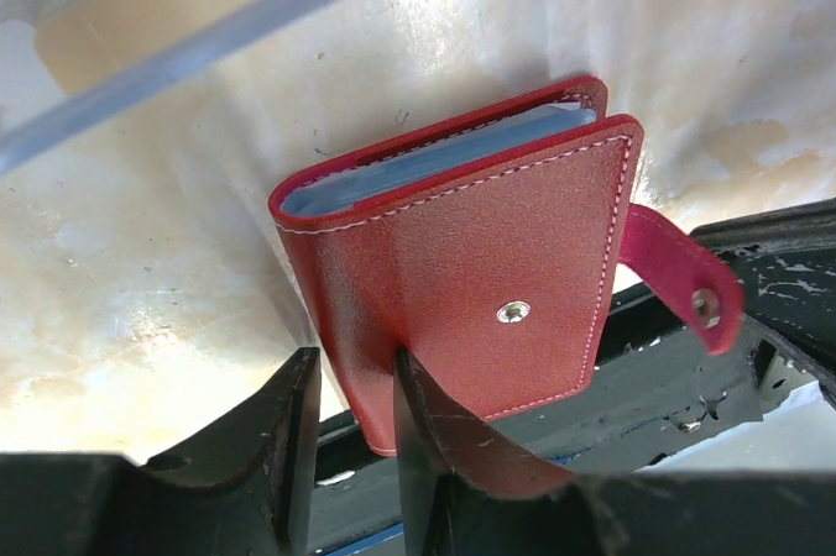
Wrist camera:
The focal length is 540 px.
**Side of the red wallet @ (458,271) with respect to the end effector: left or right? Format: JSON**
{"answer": "right"}

